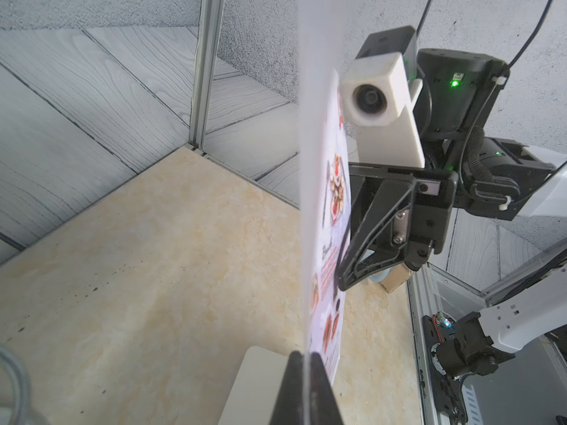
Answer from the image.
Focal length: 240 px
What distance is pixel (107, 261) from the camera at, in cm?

About 39.4 centimeters.

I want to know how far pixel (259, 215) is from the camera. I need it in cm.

About 59.0 centimeters.

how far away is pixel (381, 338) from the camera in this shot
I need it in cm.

About 48.0 centimeters.

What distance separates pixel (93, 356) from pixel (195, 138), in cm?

About 52.0 centimeters.

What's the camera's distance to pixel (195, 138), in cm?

About 68.3 centimeters.

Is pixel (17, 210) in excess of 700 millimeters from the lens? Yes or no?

No.

